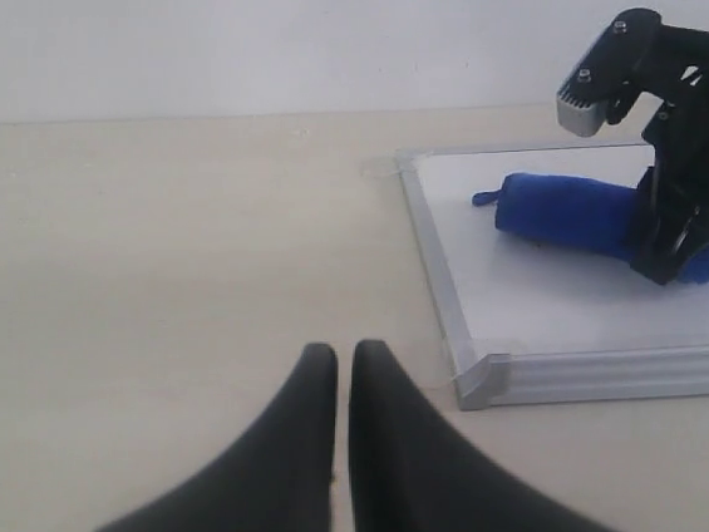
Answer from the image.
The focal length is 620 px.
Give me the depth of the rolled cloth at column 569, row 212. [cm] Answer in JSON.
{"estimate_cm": 42.4}
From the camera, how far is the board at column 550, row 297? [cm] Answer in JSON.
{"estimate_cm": 40.2}
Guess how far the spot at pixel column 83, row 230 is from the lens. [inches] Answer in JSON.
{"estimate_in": 19.5}
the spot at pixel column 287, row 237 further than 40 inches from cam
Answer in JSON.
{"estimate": false}
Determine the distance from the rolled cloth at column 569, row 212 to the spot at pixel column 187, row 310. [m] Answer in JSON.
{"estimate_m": 0.267}
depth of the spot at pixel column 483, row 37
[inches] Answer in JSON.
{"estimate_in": 25.8}
